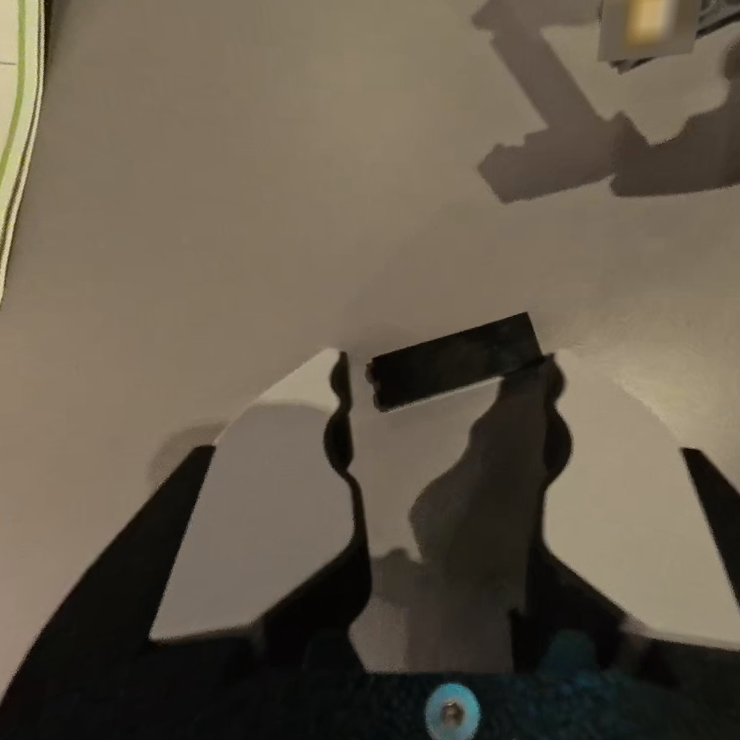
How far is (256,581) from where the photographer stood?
2.74 inches

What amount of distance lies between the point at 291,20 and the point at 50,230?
0.350ft

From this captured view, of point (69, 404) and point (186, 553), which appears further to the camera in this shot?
point (69, 404)

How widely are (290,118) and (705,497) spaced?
0.164 meters

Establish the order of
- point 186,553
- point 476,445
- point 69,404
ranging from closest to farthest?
1. point 186,553
2. point 476,445
3. point 69,404

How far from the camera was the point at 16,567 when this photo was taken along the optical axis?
154 millimetres

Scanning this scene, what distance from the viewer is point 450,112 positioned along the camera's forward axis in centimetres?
15.9

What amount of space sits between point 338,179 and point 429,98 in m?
0.042

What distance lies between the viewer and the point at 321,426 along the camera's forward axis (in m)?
0.099

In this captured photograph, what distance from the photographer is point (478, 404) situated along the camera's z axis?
0.140 metres

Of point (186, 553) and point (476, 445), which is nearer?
point (186, 553)

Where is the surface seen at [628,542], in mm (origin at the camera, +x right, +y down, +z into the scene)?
(40, 27, 66)

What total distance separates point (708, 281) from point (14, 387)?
0.714 ft

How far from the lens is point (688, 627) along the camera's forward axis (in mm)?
54

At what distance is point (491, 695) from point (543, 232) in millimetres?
133

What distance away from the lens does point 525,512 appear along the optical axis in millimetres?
132

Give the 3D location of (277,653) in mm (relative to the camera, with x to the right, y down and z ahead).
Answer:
(-12, 39, 67)

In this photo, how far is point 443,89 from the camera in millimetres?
161

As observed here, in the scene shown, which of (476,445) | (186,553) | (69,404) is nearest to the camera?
(186,553)

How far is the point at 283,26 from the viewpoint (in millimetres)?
175

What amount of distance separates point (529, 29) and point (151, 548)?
7.41 inches

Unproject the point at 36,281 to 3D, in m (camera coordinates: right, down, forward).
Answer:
(-0.102, -0.027, 0.171)
